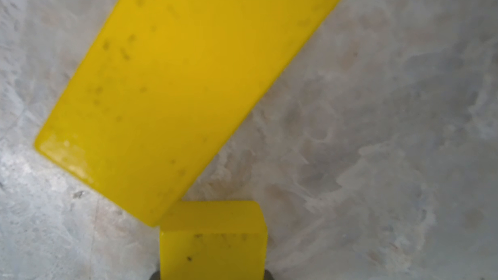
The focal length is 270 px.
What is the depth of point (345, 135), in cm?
8.5
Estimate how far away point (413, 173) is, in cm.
9.1
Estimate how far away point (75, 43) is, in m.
0.072
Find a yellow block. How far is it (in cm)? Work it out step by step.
Position in the image: (213, 233)
Endpoints: (161, 278), (262, 278)
Size in pixels = 262 - 161 = 101 px
Physical size: about 3.0 cm
Depth = focal length * physical size / size in pixels = 270 * 3.0 / 101 = 8.0 cm
